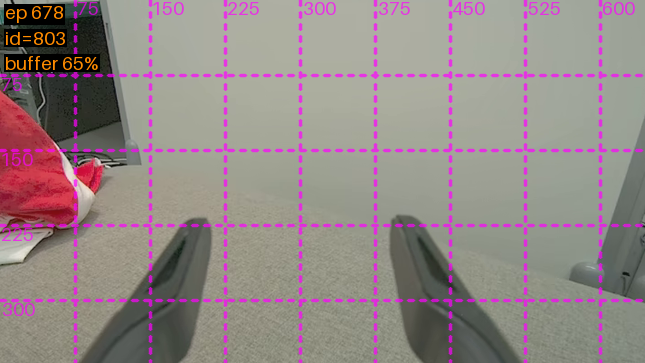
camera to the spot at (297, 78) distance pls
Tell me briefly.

Estimated at 756 mm.

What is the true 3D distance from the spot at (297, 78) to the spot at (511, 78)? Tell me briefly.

I'd say 333 mm.

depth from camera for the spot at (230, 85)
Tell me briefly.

It's about 837 mm away.

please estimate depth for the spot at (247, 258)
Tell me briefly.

Estimated at 369 mm.

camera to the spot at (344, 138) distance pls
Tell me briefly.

749 mm.

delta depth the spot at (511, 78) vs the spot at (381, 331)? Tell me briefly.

My estimate is 301 mm.

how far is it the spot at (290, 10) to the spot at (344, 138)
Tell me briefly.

Estimated: 223 mm.

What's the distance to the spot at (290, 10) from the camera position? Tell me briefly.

It's about 720 mm away.

